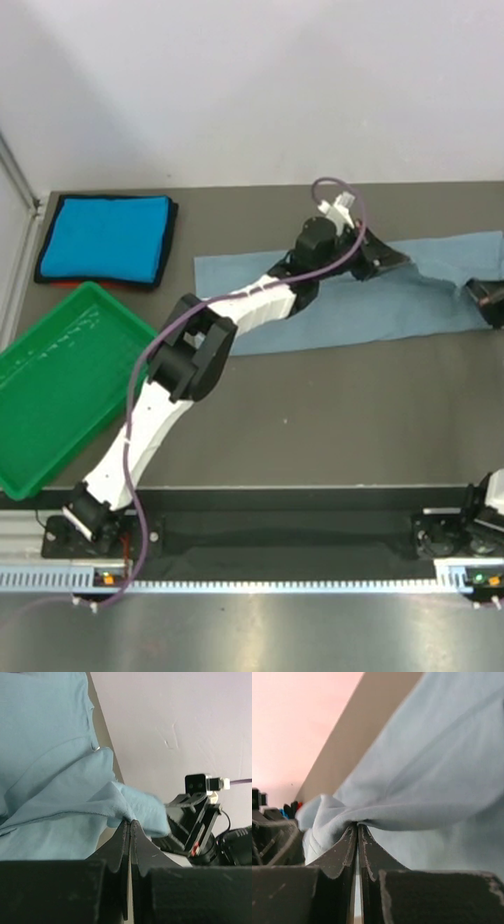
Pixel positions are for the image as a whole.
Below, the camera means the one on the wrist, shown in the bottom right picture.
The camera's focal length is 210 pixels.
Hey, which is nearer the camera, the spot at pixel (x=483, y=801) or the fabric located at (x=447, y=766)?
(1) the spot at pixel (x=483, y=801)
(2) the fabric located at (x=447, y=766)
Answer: (1) the spot at pixel (x=483, y=801)
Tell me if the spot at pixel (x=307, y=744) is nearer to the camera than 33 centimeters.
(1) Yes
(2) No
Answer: (2) No
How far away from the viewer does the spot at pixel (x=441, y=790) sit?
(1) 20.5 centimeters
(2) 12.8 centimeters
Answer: (1) 20.5 centimeters
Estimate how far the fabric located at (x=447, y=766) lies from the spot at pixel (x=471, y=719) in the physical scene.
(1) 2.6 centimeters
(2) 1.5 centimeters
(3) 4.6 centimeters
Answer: (3) 4.6 centimeters
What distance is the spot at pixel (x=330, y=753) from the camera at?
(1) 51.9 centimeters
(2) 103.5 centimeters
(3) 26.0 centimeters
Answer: (1) 51.9 centimeters
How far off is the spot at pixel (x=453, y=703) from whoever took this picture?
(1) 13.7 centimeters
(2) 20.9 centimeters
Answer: (2) 20.9 centimeters
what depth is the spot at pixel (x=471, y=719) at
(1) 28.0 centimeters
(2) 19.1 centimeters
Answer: (2) 19.1 centimeters
